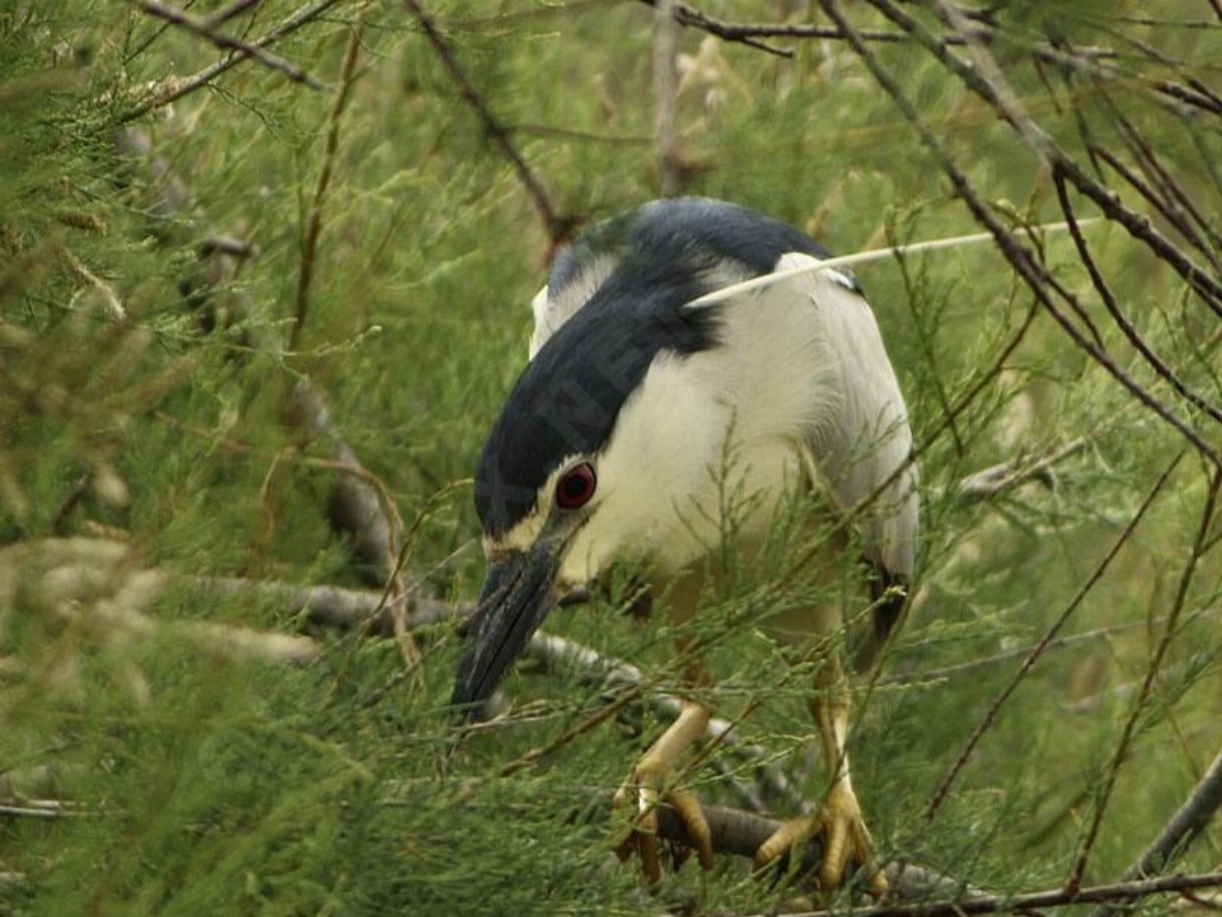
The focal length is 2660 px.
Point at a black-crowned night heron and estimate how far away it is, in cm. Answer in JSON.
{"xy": [696, 468], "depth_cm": 121.3}
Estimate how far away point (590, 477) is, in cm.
117.6
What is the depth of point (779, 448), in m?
1.26
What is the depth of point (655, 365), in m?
1.21
